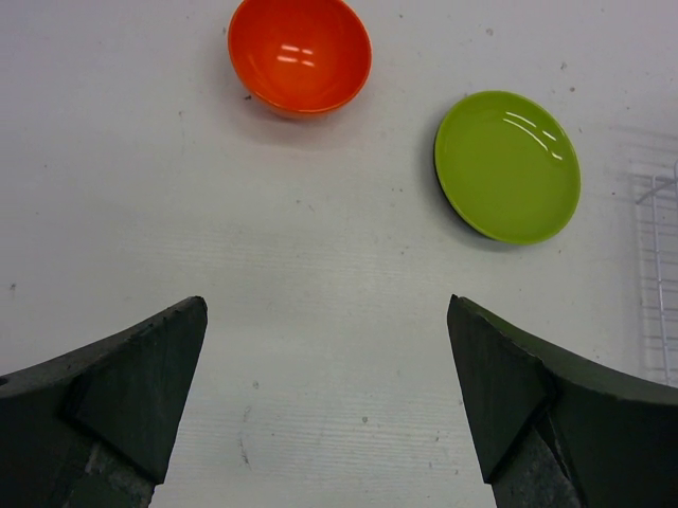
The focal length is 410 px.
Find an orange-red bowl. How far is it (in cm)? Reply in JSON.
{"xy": [300, 53], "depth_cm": 35.3}
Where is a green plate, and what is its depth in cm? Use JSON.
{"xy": [506, 166], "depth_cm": 39.5}
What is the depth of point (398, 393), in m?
0.344
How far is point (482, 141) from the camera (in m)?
0.395
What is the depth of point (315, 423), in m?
0.326
